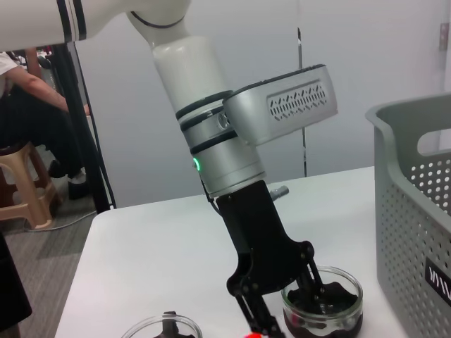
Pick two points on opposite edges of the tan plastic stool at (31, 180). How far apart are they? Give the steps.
Physical size: about 41.7 cm
Opposite edges: (31, 144), (31, 226)
Size in the image = 226 - 144 = 82 px
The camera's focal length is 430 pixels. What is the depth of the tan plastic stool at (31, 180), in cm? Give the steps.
Depth = focal length * physical size / size in the image = 430 * 41.7 / 82 = 218.7 cm
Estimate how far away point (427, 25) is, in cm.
69.8
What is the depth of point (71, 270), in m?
1.856
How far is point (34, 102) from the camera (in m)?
2.079
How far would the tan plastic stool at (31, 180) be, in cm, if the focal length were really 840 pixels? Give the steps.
Depth = focal length * physical size / size in the image = 840 * 41.7 / 82 = 427.2 cm
